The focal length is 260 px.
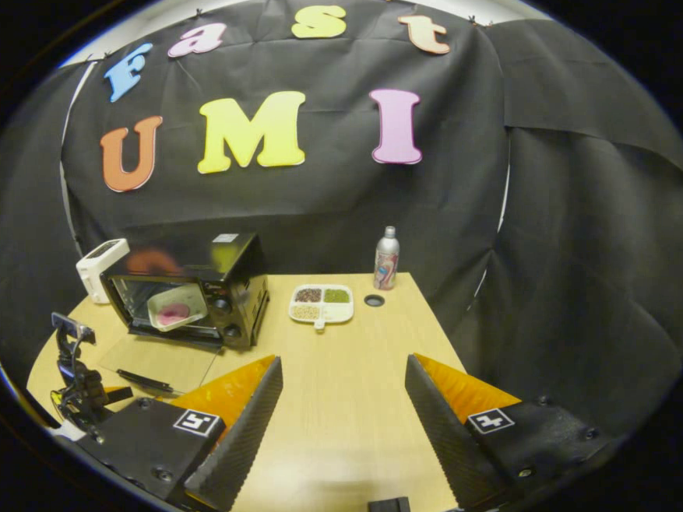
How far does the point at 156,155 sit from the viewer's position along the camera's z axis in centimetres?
61.6

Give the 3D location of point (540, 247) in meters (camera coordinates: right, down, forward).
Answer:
(0.642, -0.041, 0.610)

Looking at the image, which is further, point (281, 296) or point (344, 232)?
point (344, 232)

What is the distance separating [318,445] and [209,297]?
0.328 meters

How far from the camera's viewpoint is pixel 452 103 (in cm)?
64.5

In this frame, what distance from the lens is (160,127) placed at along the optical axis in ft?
1.887

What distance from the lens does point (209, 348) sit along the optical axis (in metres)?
0.447

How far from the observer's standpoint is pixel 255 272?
1.738 feet

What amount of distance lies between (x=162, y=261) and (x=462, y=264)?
38.35 inches

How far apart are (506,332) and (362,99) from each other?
3.452 ft

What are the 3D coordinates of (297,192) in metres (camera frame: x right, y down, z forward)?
(-0.135, -0.225, 0.746)

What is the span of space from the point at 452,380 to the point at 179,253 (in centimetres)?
55.8

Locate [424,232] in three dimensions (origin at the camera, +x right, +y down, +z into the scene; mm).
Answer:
(286, -95, 830)

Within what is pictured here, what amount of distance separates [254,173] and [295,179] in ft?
0.441

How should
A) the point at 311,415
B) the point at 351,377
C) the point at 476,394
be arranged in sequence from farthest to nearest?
the point at 351,377 → the point at 311,415 → the point at 476,394

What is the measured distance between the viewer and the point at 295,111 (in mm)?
647

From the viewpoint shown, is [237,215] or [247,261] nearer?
[247,261]

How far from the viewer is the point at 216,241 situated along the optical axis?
0.529 m

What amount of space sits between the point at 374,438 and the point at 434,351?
241mm

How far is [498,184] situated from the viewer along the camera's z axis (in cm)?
75.6

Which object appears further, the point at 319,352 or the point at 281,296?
the point at 281,296

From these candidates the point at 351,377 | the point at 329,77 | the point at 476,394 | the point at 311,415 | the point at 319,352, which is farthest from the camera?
the point at 329,77

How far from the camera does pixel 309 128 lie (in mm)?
671
